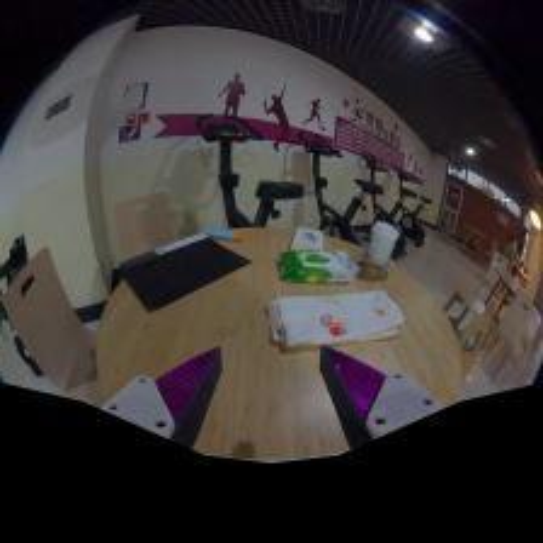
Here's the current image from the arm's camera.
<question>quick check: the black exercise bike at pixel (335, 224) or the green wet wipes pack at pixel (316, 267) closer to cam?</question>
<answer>The green wet wipes pack.</answer>
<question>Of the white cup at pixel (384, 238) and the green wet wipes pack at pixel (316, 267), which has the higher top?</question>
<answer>The white cup.</answer>
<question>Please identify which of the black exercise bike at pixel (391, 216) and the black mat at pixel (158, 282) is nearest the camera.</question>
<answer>The black mat.</answer>
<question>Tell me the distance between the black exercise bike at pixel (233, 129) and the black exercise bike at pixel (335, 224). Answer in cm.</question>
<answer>136.7 cm.</answer>
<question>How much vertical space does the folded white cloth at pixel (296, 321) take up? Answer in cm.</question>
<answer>2.2 cm.</answer>
